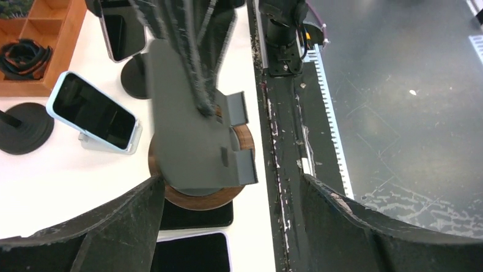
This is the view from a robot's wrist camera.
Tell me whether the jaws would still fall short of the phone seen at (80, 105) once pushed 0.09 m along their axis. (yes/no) yes
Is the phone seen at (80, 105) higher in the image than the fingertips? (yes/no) Yes.
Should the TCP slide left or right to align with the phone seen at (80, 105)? The phone seen at (80, 105)? left.
